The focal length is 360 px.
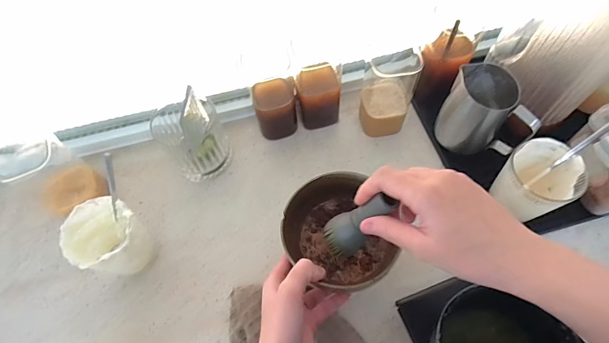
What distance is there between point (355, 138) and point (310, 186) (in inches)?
7.20

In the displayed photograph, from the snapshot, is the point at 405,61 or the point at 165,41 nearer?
the point at 405,61

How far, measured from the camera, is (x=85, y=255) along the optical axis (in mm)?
401

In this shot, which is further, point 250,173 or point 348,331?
point 250,173

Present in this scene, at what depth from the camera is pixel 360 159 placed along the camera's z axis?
0.519 m

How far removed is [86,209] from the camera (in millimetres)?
403

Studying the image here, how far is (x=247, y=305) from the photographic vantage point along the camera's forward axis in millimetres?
414

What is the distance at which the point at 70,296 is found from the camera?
448mm

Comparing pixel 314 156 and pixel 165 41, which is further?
pixel 165 41

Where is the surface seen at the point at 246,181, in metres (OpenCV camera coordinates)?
(-0.084, 0.014, 0.513)

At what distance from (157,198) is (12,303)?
0.210m

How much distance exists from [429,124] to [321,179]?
23.5 centimetres

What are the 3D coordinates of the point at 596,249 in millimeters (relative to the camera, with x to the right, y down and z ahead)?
(368, 98, 448)

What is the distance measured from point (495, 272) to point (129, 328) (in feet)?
1.332

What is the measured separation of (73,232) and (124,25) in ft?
4.965

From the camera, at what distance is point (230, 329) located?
414 millimetres

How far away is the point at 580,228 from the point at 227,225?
461 mm

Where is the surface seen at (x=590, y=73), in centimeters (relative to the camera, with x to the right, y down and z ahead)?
(31.9, -11.0, 39.7)

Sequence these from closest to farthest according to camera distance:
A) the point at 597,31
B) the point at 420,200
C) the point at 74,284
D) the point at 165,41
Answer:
the point at 420,200, the point at 597,31, the point at 74,284, the point at 165,41

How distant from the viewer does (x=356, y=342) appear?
39.7cm

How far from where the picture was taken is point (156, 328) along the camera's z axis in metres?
0.427

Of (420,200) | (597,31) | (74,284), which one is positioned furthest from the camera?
(74,284)

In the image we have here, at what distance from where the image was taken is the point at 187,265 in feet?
1.513
